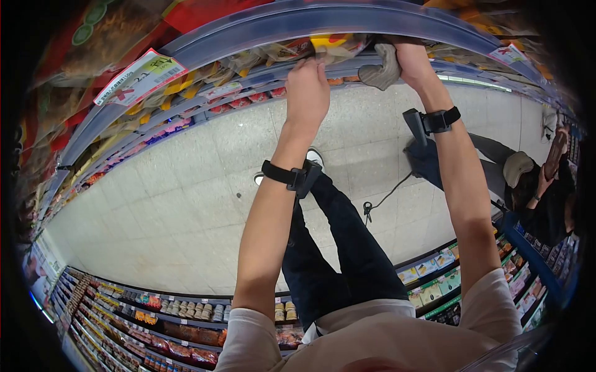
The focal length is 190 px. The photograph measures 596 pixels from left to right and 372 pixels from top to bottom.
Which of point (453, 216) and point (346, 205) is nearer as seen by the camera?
point (453, 216)

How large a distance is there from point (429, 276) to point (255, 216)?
6.692 ft

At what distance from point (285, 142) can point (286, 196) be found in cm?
8.6

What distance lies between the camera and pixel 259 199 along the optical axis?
0.961 ft

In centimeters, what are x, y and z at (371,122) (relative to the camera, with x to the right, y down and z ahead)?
(44.0, -39.4, 110.6)

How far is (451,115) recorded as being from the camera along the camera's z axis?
0.731 ft

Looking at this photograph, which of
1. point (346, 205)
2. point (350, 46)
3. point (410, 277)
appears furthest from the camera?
point (410, 277)

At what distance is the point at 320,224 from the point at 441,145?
46.31 inches

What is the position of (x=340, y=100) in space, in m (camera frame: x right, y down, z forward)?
(0.229, -0.501, 1.038)

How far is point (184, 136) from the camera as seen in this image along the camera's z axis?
3.415 ft

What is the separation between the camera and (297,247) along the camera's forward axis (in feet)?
2.150

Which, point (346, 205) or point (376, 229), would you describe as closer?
point (346, 205)

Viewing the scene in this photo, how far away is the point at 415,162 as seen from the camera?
1.154 m

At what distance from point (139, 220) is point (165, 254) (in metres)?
0.441

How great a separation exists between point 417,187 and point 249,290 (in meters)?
1.453

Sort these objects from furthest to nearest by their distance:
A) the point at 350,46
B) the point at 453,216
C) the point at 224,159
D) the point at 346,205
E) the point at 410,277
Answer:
the point at 410,277, the point at 224,159, the point at 346,205, the point at 453,216, the point at 350,46

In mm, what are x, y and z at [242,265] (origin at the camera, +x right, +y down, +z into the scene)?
(-94, 129, 273)

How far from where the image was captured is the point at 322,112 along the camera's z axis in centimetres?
29.3

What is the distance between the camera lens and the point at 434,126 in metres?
0.254

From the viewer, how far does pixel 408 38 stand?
190mm

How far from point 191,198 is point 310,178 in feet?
4.013

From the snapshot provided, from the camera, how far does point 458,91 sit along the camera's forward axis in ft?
3.048

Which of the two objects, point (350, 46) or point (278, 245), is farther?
point (278, 245)
